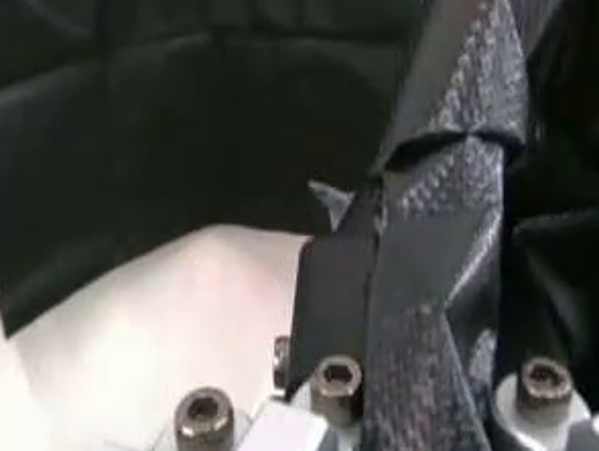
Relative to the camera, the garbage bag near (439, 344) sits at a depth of 93 mm.
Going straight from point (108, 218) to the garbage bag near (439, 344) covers 379 mm.
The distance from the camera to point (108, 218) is 443 mm.
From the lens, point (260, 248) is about 540 mm away.
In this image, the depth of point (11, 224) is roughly 397 mm.
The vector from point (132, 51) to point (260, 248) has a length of 173 mm.
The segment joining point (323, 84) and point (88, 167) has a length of 161 mm.
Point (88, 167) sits 422 mm from the camera.
